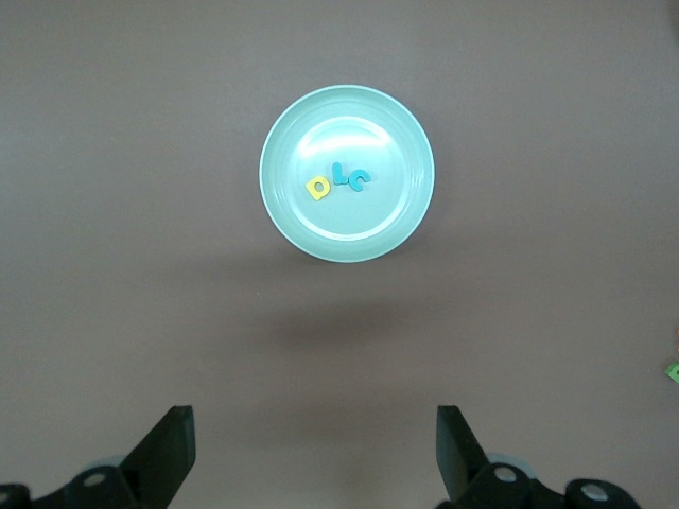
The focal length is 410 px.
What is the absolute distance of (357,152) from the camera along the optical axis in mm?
481

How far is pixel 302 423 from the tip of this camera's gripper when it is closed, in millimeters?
422

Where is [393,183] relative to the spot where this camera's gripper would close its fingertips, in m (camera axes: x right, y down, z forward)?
(0.070, -0.151, 0.323)

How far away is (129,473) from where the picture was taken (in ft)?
0.368

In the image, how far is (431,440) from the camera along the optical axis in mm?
563

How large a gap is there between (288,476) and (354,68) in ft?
1.764

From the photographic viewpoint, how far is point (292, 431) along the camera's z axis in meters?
0.555

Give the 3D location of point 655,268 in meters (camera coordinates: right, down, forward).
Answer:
(0.400, 0.012, 0.522)

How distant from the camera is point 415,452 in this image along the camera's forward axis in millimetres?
566

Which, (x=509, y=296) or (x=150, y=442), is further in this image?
(x=509, y=296)

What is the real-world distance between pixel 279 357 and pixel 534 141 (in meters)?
0.413

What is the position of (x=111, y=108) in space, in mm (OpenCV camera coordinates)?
(-265, -173, 468)

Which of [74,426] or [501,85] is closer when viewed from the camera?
[501,85]

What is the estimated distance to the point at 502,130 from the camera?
1.588ft

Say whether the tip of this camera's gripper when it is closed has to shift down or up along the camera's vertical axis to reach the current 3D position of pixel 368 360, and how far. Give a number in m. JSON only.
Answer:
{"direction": "down", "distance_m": 0.069}

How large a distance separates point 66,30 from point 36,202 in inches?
7.79

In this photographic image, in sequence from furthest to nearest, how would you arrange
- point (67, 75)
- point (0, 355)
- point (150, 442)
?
1. point (0, 355)
2. point (67, 75)
3. point (150, 442)

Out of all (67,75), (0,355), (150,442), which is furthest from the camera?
(0,355)

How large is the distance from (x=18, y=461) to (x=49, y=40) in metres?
0.539

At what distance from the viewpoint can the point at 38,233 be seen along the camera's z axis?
1.622 ft

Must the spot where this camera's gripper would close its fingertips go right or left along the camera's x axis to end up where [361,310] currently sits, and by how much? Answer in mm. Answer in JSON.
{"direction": "right", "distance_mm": 34}

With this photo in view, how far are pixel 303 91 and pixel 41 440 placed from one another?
1.875 ft

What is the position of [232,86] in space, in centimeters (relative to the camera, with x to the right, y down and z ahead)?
(-12.6, -19.7, 46.7)

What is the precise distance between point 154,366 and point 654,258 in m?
0.657

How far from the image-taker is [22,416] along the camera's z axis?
0.541 m

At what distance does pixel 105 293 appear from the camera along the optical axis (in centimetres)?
51.1

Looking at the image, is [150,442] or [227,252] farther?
[227,252]
